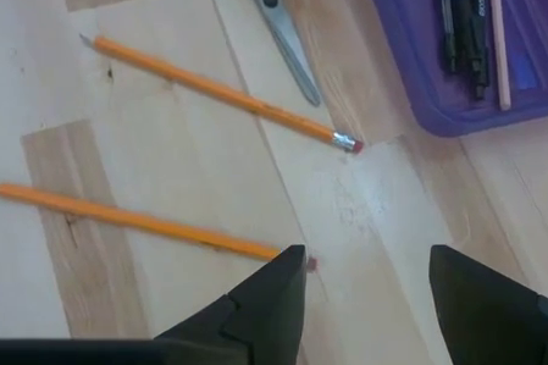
approach-axis distance from the fingertips to the orange pencil @ (149, 62): 16 centimeters
the orange pencil @ (149, 62) height off gripper centerline, wrist view: up: 5 centimeters
the orange pencil @ (149, 62) horizontal side vs hand: left
